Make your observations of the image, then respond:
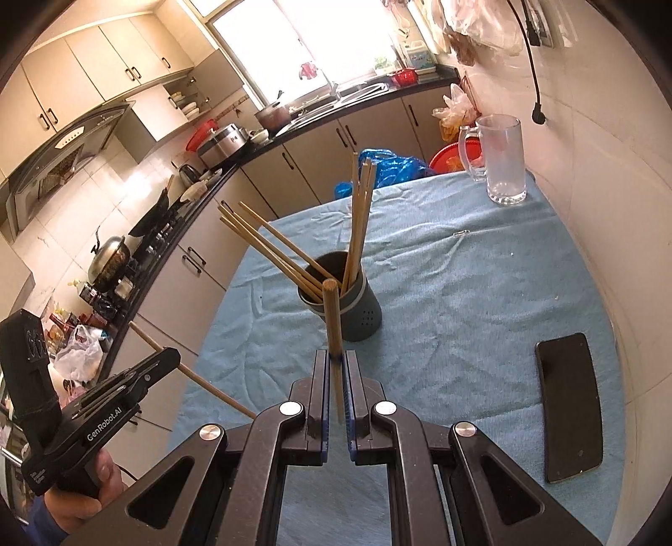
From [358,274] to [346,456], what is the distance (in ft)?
0.700

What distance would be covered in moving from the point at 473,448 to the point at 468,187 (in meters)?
0.517

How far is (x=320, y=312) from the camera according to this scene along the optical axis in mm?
298

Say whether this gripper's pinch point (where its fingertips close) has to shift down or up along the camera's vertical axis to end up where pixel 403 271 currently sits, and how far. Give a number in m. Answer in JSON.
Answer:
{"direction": "up", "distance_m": 0.066}

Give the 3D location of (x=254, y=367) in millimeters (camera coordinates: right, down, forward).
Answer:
(-128, 128, 402)

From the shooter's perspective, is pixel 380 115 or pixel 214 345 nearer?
pixel 214 345

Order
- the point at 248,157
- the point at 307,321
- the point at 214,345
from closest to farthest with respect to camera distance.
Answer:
the point at 307,321
the point at 214,345
the point at 248,157

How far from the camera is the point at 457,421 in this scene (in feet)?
0.744

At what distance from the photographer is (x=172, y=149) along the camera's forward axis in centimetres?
152.5

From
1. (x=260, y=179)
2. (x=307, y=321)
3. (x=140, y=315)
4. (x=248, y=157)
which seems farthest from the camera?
(x=260, y=179)

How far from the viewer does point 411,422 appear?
0.065 m

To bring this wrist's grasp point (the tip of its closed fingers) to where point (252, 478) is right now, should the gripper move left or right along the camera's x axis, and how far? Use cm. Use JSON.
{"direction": "left", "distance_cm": 1.9}

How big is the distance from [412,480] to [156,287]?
1.182m

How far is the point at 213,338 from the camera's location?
498mm

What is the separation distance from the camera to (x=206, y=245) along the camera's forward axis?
1221 mm

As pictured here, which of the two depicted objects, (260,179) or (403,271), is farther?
(260,179)

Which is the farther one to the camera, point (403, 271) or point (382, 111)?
point (382, 111)

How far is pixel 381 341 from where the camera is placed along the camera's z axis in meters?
0.332

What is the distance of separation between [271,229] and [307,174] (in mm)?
1364

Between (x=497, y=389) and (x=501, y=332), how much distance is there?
7.1 cm

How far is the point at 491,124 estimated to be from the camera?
31.0cm

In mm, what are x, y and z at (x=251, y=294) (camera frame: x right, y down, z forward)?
(-168, 9, 528)

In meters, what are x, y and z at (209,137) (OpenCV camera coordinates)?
(-0.810, -1.015, 1.351)

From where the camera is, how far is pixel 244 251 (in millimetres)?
1480

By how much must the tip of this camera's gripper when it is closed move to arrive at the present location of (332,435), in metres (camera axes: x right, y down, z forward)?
(0.001, 0.140, 0.150)

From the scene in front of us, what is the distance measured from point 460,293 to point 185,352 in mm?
1129

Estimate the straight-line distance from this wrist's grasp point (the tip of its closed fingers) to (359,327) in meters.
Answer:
0.200
